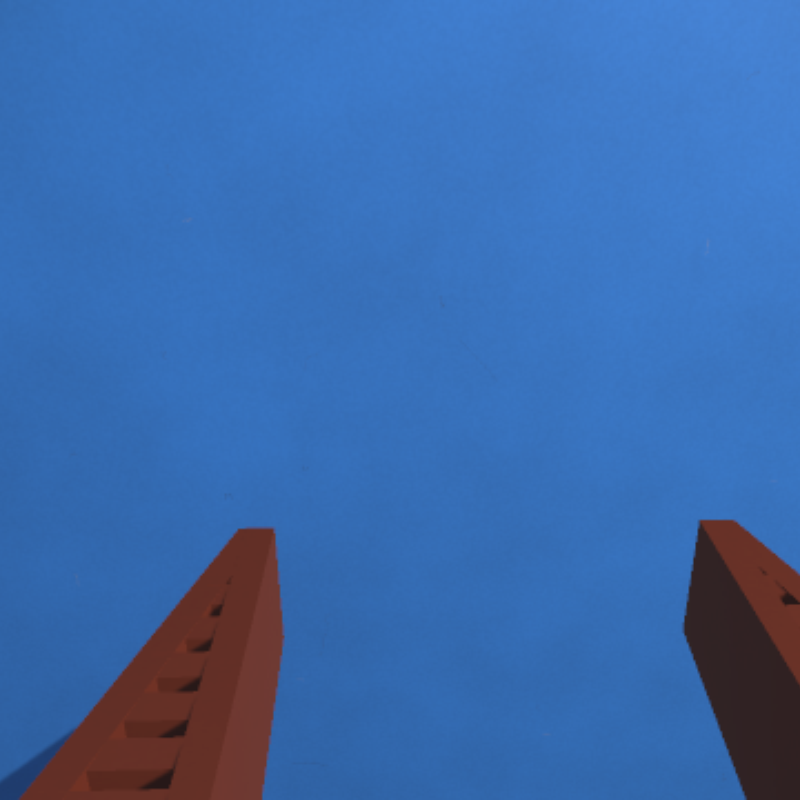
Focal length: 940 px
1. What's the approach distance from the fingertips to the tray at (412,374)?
5.7 centimeters
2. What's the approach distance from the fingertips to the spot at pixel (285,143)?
5.7 centimeters
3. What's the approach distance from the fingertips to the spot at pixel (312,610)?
5.7 centimeters
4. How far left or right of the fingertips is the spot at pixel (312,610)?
2.8 centimeters to the left
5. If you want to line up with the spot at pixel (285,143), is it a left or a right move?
Left
